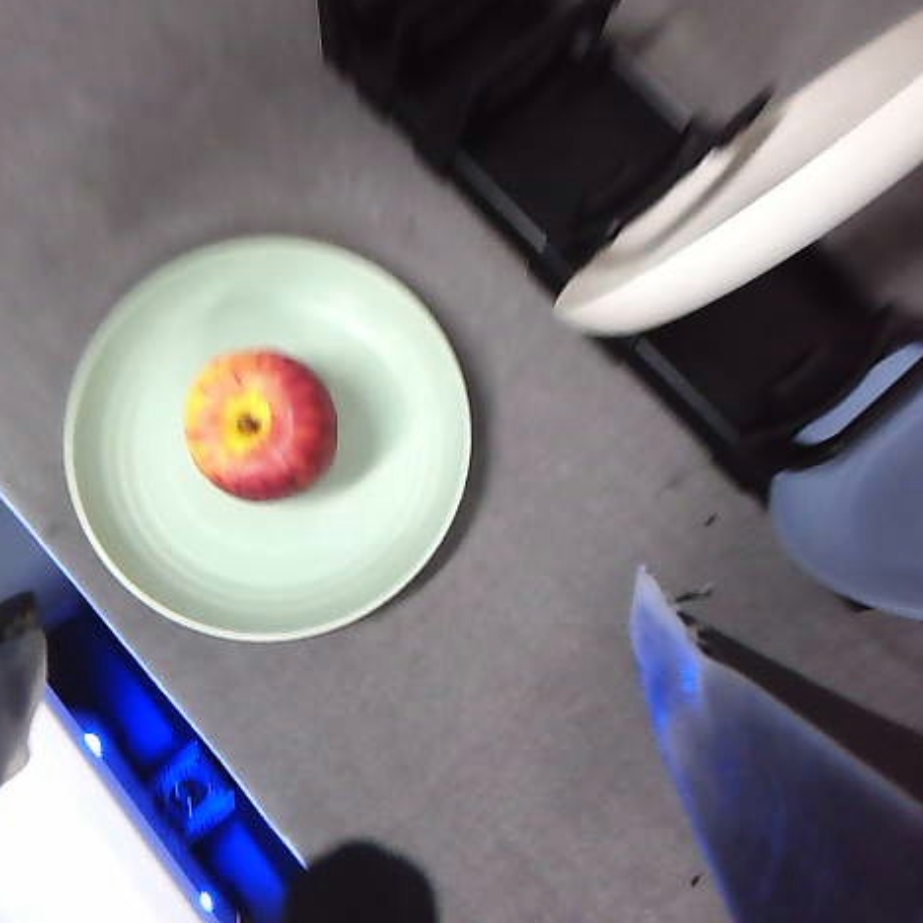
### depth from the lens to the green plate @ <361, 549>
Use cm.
43.3 cm.

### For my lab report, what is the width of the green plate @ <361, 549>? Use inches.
7.8 in.

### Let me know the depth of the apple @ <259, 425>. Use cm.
39.0 cm.

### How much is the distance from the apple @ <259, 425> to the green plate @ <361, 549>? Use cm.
8.7 cm.

